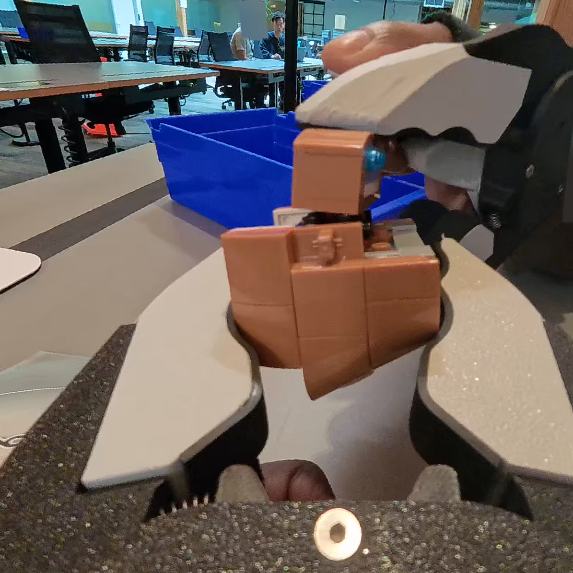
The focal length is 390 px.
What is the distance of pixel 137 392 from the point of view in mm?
79

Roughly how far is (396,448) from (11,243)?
41.6 cm

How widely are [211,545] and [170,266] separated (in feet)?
1.19

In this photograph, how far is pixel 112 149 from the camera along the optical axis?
300.5 centimetres

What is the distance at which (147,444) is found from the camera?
0.229 feet

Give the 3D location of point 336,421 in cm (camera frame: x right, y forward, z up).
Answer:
(3.3, 24.1, -8.3)

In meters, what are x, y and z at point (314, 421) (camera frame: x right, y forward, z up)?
(0.020, 0.242, -0.083)

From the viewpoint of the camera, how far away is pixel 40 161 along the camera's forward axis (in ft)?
11.03

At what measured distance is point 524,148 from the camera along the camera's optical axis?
0.14 m

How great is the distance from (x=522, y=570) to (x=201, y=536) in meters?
0.04

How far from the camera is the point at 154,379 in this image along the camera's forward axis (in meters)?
0.08

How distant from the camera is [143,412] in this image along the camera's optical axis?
0.08 metres

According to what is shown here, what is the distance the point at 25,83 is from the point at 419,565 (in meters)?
2.33

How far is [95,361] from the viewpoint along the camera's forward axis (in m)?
0.09

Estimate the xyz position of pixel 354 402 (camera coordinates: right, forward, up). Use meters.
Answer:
(0.047, 0.253, -0.076)

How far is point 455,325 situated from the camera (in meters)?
0.08

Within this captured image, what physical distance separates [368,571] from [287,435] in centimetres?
19.4
